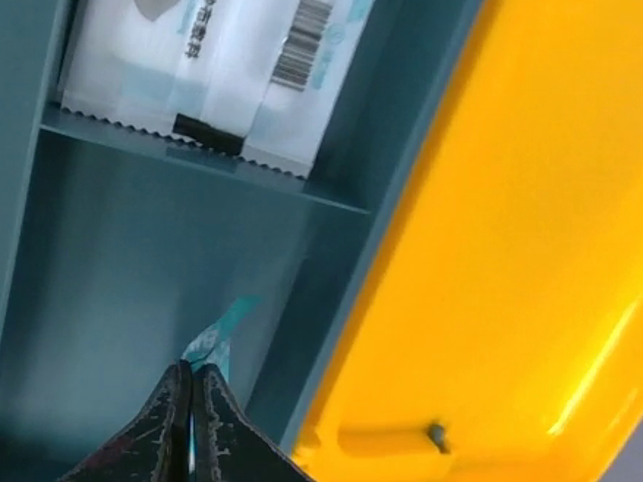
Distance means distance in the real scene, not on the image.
- How far from the point at (265,85) is the point at (160,229)?
- 4.3 cm
- 10 cm — is the point at (98,476) closer than that to the camera?
- yes
- Which has the lower depth value, the point at (441,387) or the point at (457,110)?
- the point at (457,110)
